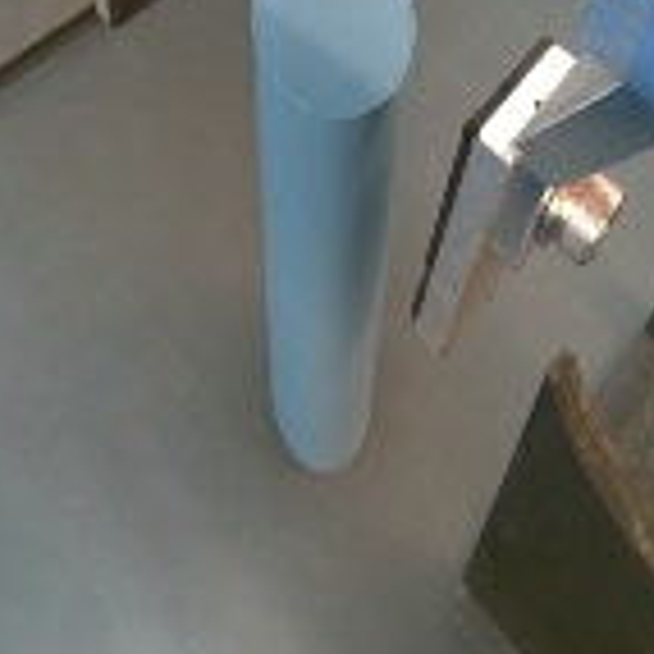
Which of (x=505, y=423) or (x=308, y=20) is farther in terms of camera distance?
(x=505, y=423)

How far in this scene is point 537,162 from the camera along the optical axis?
107 mm

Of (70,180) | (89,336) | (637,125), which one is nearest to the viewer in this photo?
(637,125)

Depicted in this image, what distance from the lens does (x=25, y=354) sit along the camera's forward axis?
0.211 metres

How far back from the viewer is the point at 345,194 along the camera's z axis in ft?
0.422

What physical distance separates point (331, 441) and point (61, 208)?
0.116m

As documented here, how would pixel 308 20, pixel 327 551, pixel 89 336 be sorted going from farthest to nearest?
pixel 89 336, pixel 327 551, pixel 308 20

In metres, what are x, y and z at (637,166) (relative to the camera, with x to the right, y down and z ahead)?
(0.103, -0.041, 0.252)

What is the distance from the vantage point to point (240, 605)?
183mm

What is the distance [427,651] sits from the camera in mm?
182

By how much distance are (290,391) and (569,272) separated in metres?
0.102

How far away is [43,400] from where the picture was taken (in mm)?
205

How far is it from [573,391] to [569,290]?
4.19 inches

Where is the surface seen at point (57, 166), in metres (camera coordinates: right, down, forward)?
(-0.097, -0.043, 0.245)

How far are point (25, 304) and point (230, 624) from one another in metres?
0.102

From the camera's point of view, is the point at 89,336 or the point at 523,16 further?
the point at 523,16

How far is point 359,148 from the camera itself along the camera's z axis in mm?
122

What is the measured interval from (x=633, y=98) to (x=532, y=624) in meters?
0.105

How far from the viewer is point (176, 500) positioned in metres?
0.194

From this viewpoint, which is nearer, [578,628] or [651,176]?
[578,628]

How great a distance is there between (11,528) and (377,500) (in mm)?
99

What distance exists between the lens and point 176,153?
249 mm

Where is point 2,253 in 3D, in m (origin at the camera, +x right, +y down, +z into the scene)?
(-0.109, -0.018, 0.227)
